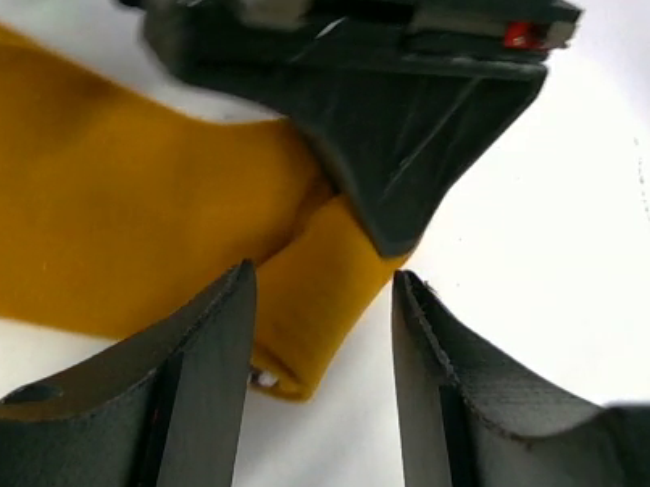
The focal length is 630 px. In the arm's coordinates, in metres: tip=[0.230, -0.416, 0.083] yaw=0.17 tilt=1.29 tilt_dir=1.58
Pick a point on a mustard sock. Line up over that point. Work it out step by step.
Mustard sock: pixel (12, 186)
Where the gripper would land: (232, 325)
Offset right in the picture ≈ -0.070 m
Offset up in the picture ≈ 0.033 m
Picture right, in the arm's axes = (cos(yaw), sin(yaw)) = (cos(0.17), sin(0.17)) = (0.986, 0.169)
Picture up, in the arm's axes = (-sin(yaw), cos(yaw)) = (-0.169, 0.986)
Move = offset right × picture right + offset up × picture up = -0.070 × (0.986, 0.169) + 0.033 × (-0.169, 0.986) = (-0.075, 0.021) m
Target = tip + move = (0.230, -0.416) + (-0.075, 0.021) = (0.155, -0.395) m
Distance to move = √((-0.075)² + 0.021²) = 0.078 m
Lined up to begin with (within 0.02 m)? 0.078 ≥ 0.02, so no
